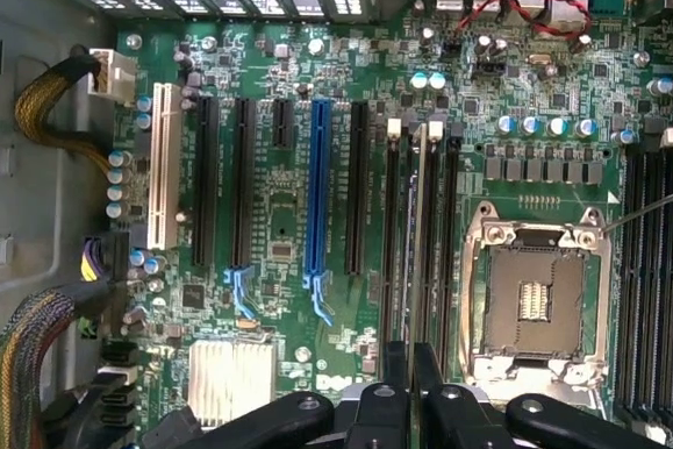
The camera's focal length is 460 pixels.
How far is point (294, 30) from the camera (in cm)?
24.7
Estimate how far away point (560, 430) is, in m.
0.084
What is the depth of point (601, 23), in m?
0.239
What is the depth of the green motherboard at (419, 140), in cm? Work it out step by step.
True size ≈ 17.8 cm
Edges: (409, 10), (435, 344)
Size in the image = √((435 − 409)² + (344 − 10)²) = 335 px
Distance = focal length × true size ÷ size in the image = 460 × 17.8 ÷ 335 = 24.4 cm
